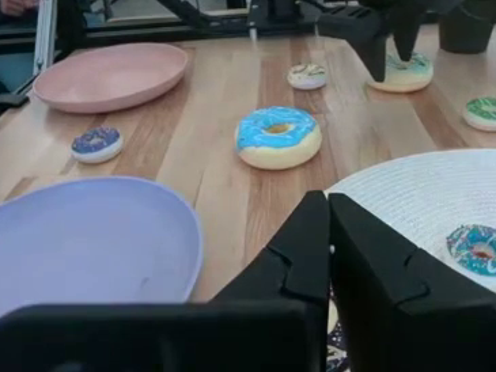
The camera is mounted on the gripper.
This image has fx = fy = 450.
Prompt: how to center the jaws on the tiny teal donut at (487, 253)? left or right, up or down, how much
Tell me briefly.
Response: It needs 11.8 cm right and 11.3 cm down.

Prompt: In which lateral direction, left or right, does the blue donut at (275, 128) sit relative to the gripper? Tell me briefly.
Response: Should be left.

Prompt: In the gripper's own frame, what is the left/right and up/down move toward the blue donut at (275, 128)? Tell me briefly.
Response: Go 2.1 cm left and 8.7 cm down.

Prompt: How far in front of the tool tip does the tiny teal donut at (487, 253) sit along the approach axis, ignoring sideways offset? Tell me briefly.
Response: Looks like 14.2 cm.

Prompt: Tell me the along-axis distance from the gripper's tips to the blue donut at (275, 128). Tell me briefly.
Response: Approximately 30.6 cm.

